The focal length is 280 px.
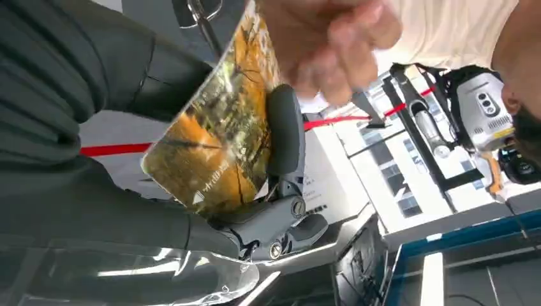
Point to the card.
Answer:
(217,141)

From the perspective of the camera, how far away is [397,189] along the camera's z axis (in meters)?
4.750

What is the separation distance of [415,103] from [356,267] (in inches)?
66.70

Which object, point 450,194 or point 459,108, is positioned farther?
point 450,194

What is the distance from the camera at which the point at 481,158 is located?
144.0 centimetres

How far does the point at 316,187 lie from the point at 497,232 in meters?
2.517

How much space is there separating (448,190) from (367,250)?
259.0 centimetres

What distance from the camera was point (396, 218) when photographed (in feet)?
15.627

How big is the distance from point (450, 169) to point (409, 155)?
2.235 ft

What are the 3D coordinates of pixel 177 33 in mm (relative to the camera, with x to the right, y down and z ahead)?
(-420, -547, 1235)

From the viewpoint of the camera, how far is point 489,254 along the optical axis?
10.009ft

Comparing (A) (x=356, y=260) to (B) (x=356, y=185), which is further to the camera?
(B) (x=356, y=185)

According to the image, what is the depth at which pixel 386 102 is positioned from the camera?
442.9 centimetres

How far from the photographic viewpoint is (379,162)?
479.6 centimetres

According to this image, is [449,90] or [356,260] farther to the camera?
[356,260]

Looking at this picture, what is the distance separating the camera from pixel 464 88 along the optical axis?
1.409 metres

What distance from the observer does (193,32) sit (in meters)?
1.868

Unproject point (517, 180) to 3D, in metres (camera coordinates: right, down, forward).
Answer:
(1.313, 0.138, 1.454)
